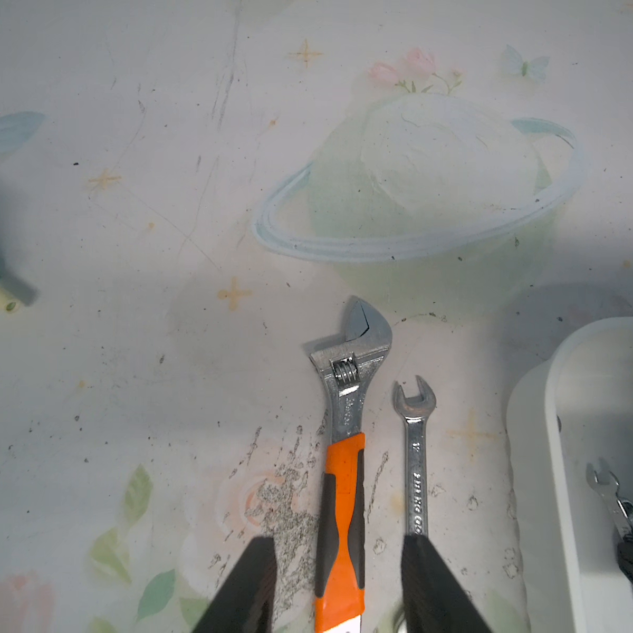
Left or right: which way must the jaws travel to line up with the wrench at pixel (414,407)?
right

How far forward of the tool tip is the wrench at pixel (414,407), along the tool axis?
approximately 124 millimeters

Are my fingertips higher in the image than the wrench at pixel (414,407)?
no

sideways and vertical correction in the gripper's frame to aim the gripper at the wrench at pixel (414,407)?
49 millimeters to the right, 55 millimeters down

